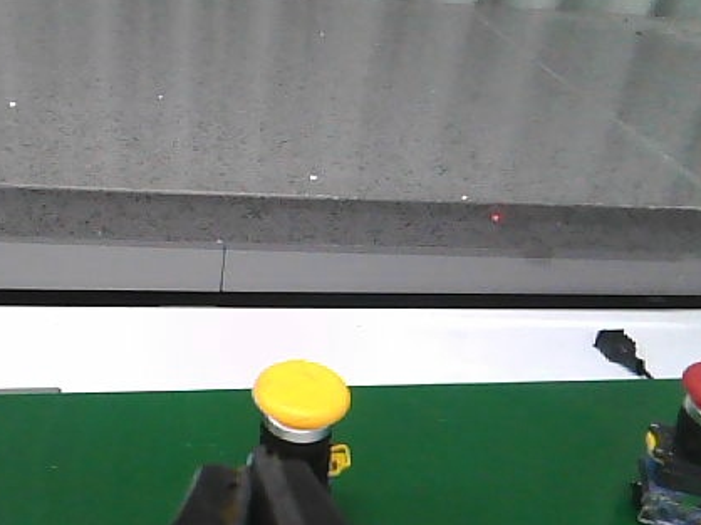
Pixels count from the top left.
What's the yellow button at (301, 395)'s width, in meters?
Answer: 0.037 m
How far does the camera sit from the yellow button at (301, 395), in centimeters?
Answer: 31.3 cm
